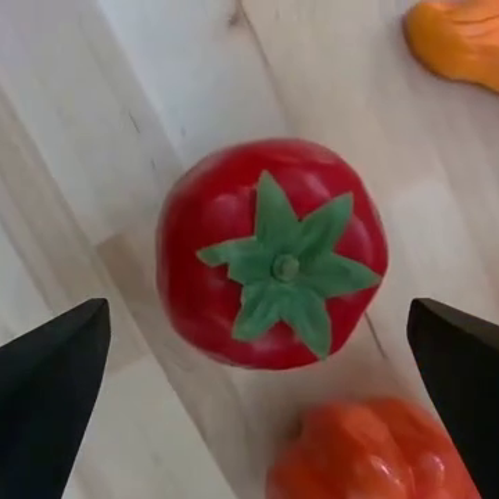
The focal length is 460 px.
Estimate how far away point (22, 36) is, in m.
0.16
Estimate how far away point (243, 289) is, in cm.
11.3
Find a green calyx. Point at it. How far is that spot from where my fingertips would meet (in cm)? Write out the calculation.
Where the fingertips would meet: pixel (272, 324), depth: about 10.9 cm
Green calyx: pixel (283, 262), depth: about 11.3 cm
Ahead = object depth - fingertip depth = 11.3 - 10.9 = 0.4 cm
Right of the fingertips: about 0.3 cm
Down from the fingertips: about -1.5 cm
Distance = sqrt(ahead^2 + right^2 + down^2) = sqrt(0.4^2 + 0.3^2 + (-1.5)^2) = 1.6 cm
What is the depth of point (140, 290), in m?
0.18
